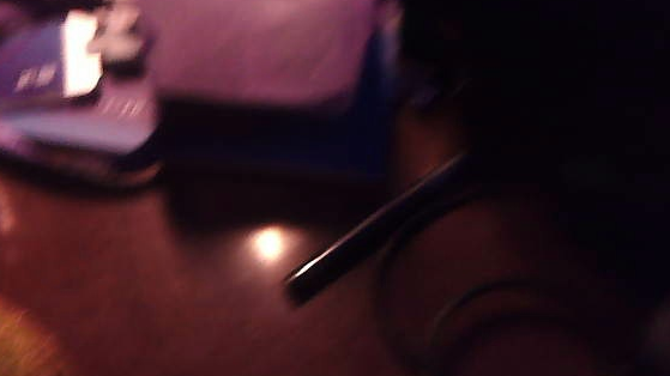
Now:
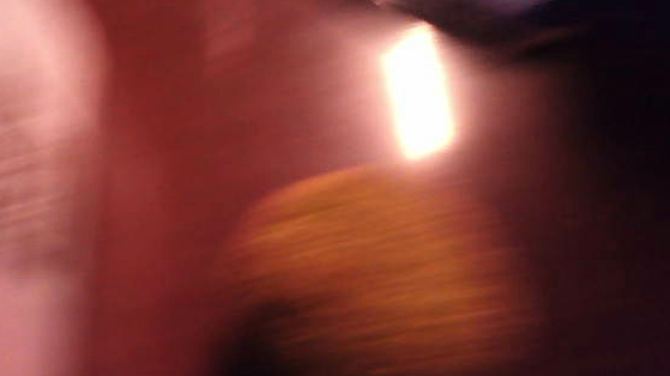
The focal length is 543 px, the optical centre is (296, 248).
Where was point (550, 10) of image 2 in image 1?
[141, 153]
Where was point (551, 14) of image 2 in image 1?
[143, 156]
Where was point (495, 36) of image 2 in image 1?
[109, 177]
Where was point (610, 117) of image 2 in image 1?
[194, 218]
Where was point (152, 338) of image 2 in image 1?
out of view
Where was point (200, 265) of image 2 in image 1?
out of view
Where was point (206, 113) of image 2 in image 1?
out of view
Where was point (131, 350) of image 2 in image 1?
out of view
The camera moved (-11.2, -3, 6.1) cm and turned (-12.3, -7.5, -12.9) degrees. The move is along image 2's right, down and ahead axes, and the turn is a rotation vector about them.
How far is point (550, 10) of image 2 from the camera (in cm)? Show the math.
Same point in image 1: (141, 153)
Lens distortion: small
With the camera's turn undone = (141, 153) rotated by (12.3, 7.5, 12.9) degrees = (247, 5)
Shift in x = 247 - 550 = -303 px
Pixels from centre = 247 - 296 = -49 px
Depth = (focal length * move right - pixels from centre * move ahead) / shift = (543 * (-11.2) - (-49) * 6.1) / (-303) = (-6081.6 - (-298.9)) / (-303) = -5782.7 / (-303) = 19.1 cm
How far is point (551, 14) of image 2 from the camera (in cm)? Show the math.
Same point in image 1: (143, 156)
Lens distortion: small
With the camera's turn undone = (143, 156) rotated by (12.3, 7.5, 12.9) degrees = (248, 8)
Shift in x = 248 - 551 = -303 px
Pixels from centre = 248 - 296 = -48 px
Depth = (focal length * move right - pixels from centre * move ahead) / shift = (543 * (-11.2) - (-48) * 6.1) / (-303) = (-6081.6 - (-292.8)) / (-303) = -5788.8 / (-303) = 19.1 cm
